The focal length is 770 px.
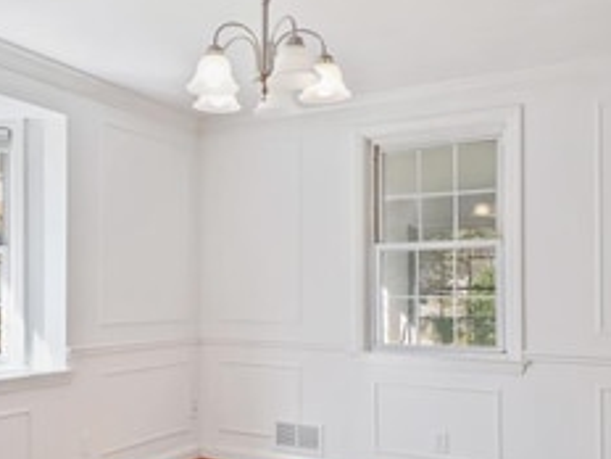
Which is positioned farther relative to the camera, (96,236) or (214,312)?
(214,312)

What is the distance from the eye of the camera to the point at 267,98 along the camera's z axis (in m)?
3.04

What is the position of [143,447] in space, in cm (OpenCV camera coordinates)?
(-112, 150, 510)

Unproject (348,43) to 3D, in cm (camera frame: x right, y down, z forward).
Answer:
(18, -97, 429)

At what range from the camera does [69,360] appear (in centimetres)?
443

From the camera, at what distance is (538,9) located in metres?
4.03

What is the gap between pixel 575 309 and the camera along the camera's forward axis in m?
4.89

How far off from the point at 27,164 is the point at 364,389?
2.67m

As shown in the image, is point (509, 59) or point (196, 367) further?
point (196, 367)

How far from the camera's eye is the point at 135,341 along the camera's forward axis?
505 centimetres

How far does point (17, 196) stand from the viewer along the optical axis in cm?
446

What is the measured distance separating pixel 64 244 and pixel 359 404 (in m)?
2.28

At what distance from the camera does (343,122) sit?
552 centimetres

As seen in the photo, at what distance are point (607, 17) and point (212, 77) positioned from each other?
2.29 meters

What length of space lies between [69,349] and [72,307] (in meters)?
0.26

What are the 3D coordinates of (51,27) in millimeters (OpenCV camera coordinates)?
(-1284, -1013, 3757)

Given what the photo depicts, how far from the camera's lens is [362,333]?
5.36 metres

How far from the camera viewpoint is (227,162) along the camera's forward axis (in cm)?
582

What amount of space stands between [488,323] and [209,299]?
6.38ft

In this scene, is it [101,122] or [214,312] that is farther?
[214,312]

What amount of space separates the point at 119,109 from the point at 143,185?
0.55 metres
